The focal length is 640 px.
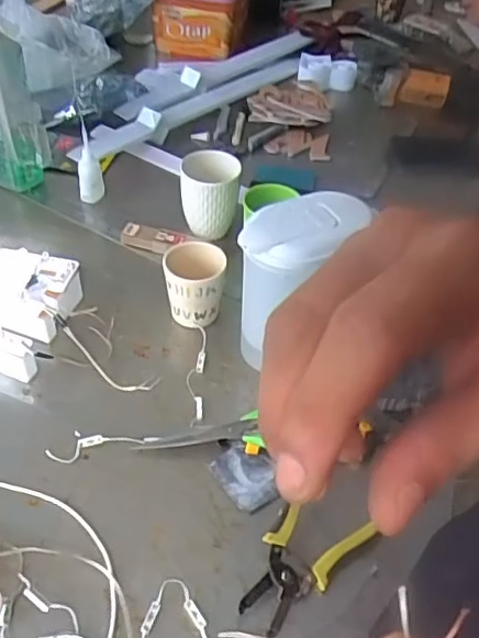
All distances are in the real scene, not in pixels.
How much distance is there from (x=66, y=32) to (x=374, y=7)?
2.263 feet

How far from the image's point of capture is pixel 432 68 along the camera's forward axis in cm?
123.9

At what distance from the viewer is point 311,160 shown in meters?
1.081

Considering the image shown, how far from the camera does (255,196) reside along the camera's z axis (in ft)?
2.636

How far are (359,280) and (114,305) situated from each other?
0.653 meters

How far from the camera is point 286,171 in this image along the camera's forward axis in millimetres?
1038

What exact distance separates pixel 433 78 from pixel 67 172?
69.6cm

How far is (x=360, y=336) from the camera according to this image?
14.8 centimetres

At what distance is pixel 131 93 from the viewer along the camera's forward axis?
118.0 centimetres

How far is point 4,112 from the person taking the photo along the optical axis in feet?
2.995

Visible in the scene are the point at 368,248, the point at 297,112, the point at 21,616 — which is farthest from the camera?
the point at 297,112

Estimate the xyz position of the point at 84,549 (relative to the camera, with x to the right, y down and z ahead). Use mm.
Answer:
(-140, 208, 561)

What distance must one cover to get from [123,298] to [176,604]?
393mm

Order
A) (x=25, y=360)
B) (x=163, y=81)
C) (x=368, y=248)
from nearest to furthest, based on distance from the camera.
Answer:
(x=368, y=248)
(x=25, y=360)
(x=163, y=81)

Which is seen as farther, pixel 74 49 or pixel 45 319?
pixel 74 49

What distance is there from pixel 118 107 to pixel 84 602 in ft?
2.864

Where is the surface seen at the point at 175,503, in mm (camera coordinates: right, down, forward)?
(-62, 177, 601)

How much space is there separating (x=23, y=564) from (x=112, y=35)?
121.9 centimetres

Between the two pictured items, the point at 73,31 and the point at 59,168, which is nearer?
the point at 59,168

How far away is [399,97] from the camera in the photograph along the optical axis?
1.197 m

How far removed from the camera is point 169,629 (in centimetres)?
52.3

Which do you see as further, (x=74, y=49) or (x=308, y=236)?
(x=74, y=49)

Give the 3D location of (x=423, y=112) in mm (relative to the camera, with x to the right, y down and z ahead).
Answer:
(336, -376, 1189)
